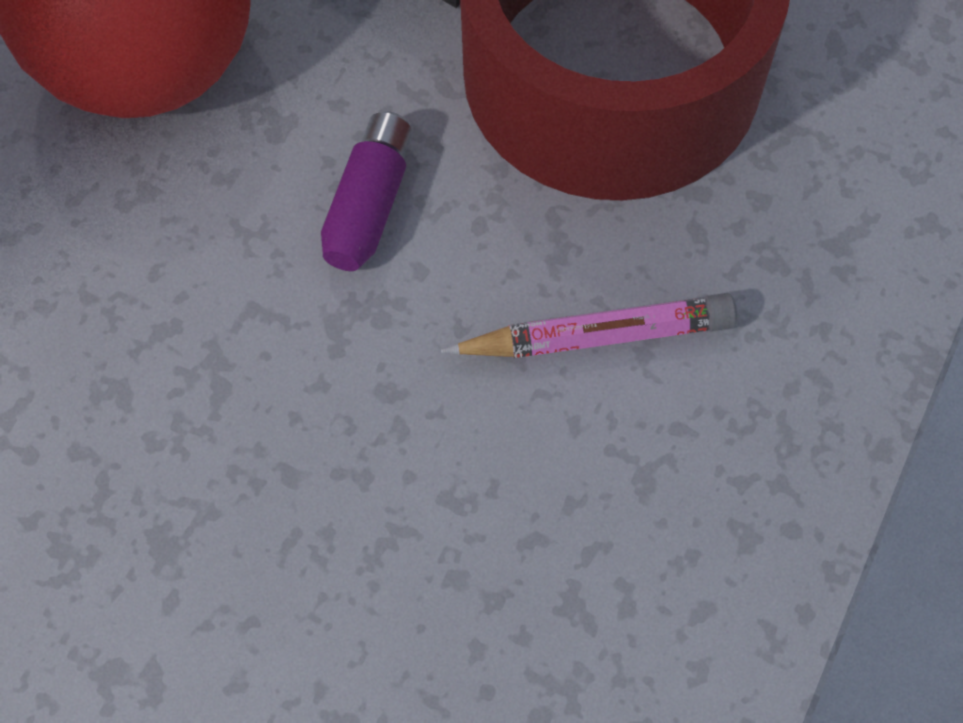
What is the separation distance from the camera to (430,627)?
1.150 ft

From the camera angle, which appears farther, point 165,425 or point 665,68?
point 665,68

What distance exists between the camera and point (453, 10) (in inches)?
16.99

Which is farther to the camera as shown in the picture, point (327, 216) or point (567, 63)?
point (567, 63)

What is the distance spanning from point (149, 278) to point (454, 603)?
0.446 feet

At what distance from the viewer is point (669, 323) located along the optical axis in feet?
1.230

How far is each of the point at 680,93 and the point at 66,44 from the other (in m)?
0.171

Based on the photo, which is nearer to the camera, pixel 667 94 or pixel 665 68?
pixel 667 94

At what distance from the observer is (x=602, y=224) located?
0.399 m

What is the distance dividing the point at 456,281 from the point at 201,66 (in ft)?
0.320

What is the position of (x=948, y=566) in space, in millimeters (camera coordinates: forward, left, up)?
(1101, -394, -172)

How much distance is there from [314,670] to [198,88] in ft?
0.573

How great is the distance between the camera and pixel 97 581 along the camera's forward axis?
357 millimetres

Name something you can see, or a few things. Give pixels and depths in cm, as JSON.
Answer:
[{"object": "pencil", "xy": [604, 328], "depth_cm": 37.4}]

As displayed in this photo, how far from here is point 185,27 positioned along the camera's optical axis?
1.211 feet

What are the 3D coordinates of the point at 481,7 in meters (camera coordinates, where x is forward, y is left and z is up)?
(0.373, 0.000, 0.101)

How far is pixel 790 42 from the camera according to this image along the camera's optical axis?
1.393 ft

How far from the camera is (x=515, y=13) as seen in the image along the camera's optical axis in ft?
1.406
